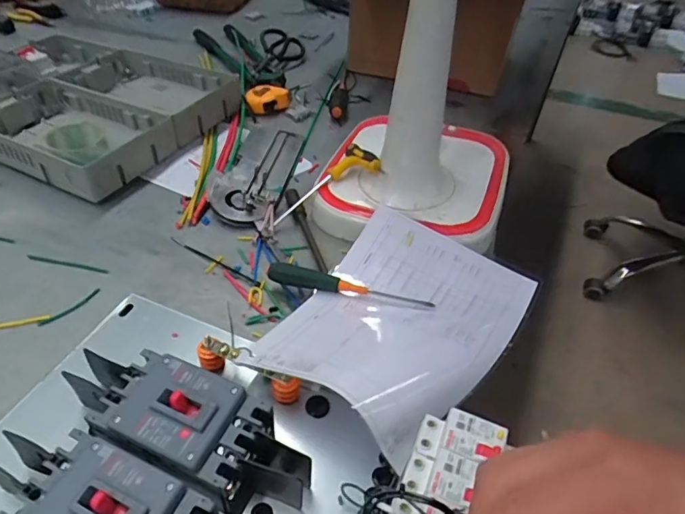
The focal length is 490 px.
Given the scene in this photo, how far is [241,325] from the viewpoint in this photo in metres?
0.538

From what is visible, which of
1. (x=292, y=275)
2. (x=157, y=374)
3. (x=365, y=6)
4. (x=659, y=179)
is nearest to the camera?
(x=157, y=374)

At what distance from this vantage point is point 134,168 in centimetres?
72.0

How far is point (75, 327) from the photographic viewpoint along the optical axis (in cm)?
52.4

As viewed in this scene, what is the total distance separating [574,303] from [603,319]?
81mm

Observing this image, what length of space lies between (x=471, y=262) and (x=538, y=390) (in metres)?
0.745

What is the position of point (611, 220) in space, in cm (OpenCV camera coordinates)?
(85.8, -11.6, 161.9)

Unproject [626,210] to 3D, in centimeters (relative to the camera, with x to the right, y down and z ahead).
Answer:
(91.4, -15.1, 163.3)

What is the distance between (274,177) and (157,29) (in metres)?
0.723

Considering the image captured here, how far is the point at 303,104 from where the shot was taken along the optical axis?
3.032 feet

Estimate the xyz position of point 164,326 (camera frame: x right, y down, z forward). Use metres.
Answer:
(-0.193, 0.075, 0.522)

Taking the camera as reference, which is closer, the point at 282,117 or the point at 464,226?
the point at 464,226

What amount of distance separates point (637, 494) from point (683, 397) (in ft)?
3.952

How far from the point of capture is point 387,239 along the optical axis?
0.610 metres

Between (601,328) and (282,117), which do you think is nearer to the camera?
(282,117)

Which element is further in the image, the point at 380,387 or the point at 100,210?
the point at 100,210

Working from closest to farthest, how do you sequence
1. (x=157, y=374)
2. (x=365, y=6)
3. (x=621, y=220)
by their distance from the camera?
(x=157, y=374) → (x=365, y=6) → (x=621, y=220)

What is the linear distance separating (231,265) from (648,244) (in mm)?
1454

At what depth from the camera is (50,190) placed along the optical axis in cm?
70.7

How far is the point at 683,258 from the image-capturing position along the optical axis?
54.71 inches

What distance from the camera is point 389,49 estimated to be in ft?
2.863

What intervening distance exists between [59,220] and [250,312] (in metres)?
0.323

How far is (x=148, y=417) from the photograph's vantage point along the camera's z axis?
0.374 metres
